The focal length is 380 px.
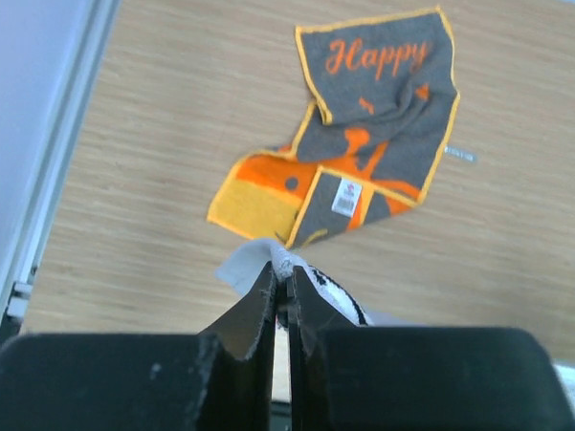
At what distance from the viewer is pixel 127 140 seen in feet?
1.624

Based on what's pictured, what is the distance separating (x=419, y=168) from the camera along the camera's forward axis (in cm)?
53.9

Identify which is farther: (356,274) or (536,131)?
(536,131)

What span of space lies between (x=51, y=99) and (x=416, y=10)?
55.1cm

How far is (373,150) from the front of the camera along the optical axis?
53.2 cm

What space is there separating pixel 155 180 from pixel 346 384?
0.495 m

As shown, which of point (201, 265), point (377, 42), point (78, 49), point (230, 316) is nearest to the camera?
point (230, 316)

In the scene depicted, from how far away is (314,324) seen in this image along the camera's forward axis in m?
0.083

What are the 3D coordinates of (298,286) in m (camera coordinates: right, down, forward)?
(0.003, 0.021, 0.111)

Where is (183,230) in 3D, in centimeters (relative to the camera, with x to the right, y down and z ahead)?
(-13.4, 2.0, 48.3)

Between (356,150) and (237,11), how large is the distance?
0.267 metres

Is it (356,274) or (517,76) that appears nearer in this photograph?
(356,274)

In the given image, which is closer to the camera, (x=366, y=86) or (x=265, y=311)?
(x=265, y=311)

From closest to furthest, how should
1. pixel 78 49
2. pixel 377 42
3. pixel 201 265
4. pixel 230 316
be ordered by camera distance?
pixel 230 316 → pixel 201 265 → pixel 78 49 → pixel 377 42

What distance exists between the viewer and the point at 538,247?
543 millimetres

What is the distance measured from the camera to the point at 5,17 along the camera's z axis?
41.2 centimetres

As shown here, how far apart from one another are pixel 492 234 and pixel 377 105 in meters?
0.250

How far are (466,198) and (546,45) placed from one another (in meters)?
0.310

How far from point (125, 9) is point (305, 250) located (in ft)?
1.375

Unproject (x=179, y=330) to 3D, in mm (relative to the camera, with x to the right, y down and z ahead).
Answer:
(-133, 142, 461)

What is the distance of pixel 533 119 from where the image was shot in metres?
0.580

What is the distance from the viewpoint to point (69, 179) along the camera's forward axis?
476 mm

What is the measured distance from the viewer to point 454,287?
0.516 meters
